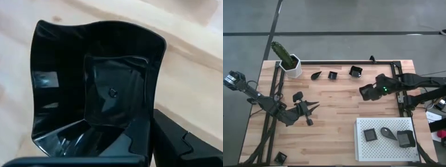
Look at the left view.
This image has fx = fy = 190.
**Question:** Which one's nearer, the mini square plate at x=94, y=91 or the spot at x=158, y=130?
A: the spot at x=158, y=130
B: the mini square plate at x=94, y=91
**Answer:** A

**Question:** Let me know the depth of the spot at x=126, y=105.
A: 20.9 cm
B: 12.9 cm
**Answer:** B

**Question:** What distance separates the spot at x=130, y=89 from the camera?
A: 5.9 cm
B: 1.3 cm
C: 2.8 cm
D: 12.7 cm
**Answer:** D

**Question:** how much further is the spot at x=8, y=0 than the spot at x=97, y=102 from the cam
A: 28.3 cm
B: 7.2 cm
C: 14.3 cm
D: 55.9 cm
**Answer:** A

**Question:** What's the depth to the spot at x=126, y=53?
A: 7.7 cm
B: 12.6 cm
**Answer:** B

